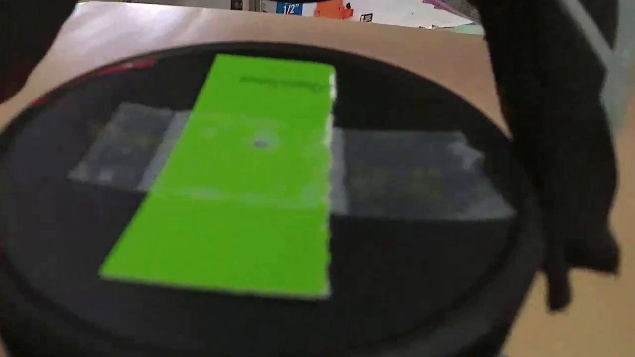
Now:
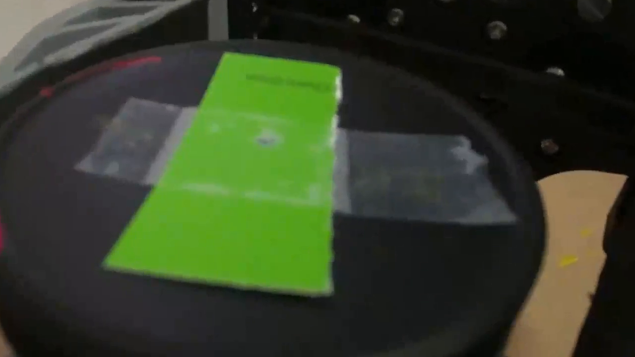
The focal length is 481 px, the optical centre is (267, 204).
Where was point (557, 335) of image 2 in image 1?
hidden
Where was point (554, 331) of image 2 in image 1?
hidden
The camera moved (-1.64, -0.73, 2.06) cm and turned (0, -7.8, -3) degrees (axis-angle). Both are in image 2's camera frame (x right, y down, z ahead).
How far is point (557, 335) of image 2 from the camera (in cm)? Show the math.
Same point in image 1: hidden, so can't triangulate
Estimated depth ≈ 13.0 cm
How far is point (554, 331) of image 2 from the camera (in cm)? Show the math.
Same point in image 1: hidden, so can't triangulate
Estimated depth ≈ 13.2 cm
